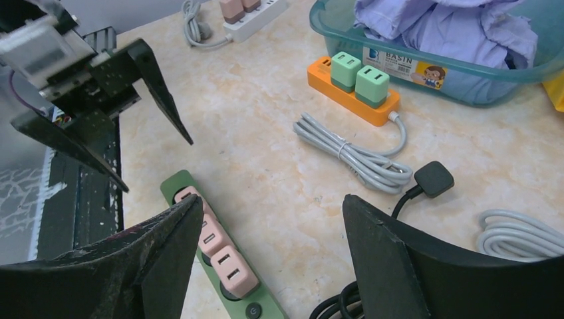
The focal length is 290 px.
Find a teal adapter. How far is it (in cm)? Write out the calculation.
Pixel: (345, 63)
Opposite edges: (338, 87), (349, 55)
Span in the image = sqrt((349 - 338)^2 + (87 - 55)^2) = 34 px
Physical span ≈ 4.8 cm
Depth = focal length * physical span / span in the image = 290 * 4.8 / 34 = 40.9 cm
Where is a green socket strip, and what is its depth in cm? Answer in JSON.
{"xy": [245, 306], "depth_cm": 29.4}
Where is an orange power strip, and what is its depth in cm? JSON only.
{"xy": [374, 115], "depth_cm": 41.8}
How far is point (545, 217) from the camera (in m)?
0.320
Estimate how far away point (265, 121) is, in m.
0.472
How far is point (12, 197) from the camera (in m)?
0.463
